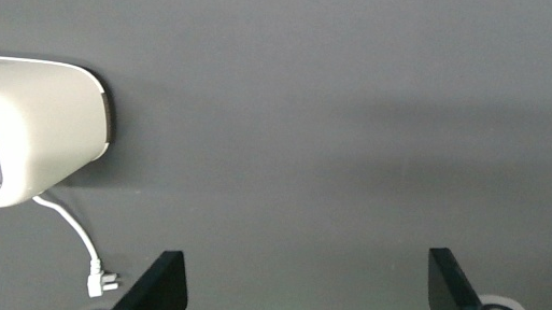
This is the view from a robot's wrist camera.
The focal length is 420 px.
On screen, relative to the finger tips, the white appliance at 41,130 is higher.
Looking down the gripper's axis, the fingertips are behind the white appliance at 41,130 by 26 cm.
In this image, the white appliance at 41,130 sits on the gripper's left.
